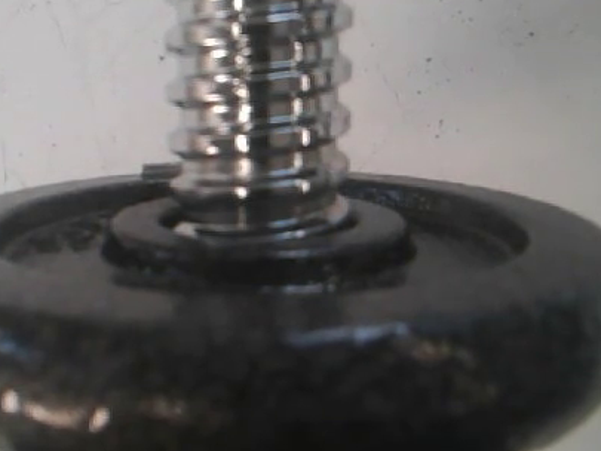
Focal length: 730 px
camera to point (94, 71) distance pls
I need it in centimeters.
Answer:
17.6
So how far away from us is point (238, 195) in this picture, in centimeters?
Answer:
8.7
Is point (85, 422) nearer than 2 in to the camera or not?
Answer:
no
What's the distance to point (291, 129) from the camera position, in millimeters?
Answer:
86
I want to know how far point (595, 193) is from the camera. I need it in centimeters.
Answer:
18.3
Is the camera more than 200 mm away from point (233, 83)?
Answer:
no
